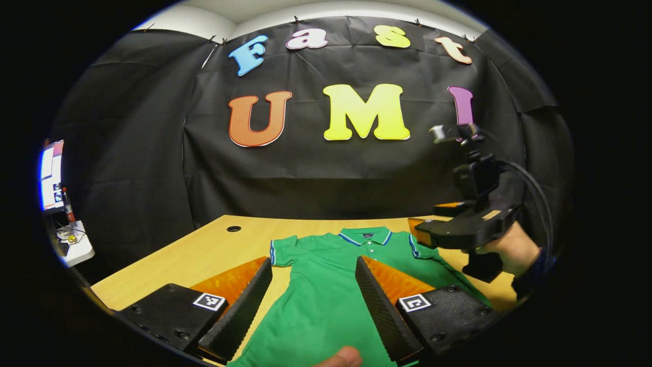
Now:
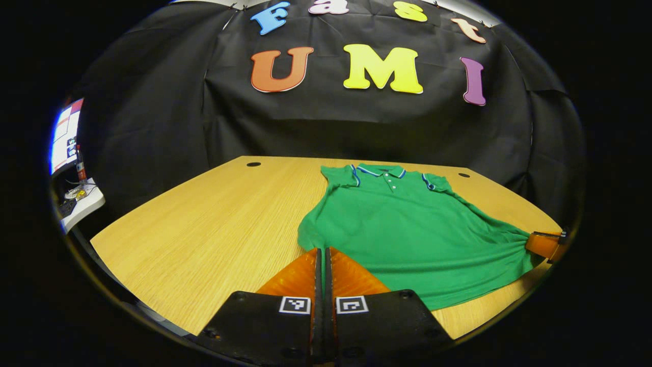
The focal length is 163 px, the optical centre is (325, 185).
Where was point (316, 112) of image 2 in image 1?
[295, 171]
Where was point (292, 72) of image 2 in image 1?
[270, 122]
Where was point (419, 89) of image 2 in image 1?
[406, 134]
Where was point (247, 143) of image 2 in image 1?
[229, 203]
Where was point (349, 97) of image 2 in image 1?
[330, 150]
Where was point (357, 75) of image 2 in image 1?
[338, 123]
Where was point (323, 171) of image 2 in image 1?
[300, 242]
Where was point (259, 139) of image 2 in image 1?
[240, 199]
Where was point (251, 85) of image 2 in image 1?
[229, 138]
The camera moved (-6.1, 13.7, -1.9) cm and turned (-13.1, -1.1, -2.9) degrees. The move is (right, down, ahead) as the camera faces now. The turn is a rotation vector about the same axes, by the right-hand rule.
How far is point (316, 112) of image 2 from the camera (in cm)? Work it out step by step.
Same point in image 1: (295, 171)
Lens distortion: too large to triangulate
Depth ≈ 62.5 cm
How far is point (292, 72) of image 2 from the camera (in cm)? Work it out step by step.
Same point in image 1: (270, 122)
Lens distortion: too large to triangulate
Depth ≈ 56.4 cm
